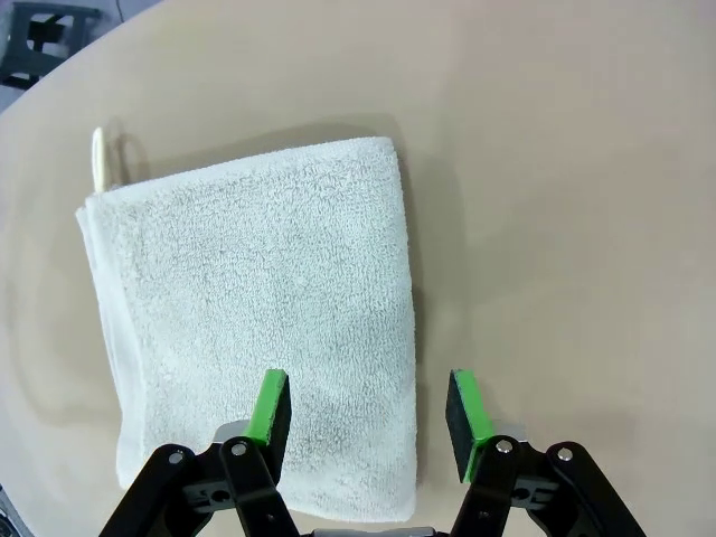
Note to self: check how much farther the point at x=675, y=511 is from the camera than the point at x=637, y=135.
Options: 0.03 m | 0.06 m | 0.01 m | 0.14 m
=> 0.03 m
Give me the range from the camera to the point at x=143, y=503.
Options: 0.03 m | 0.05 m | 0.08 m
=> 0.08 m
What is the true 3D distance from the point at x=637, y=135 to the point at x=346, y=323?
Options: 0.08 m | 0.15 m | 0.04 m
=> 0.15 m
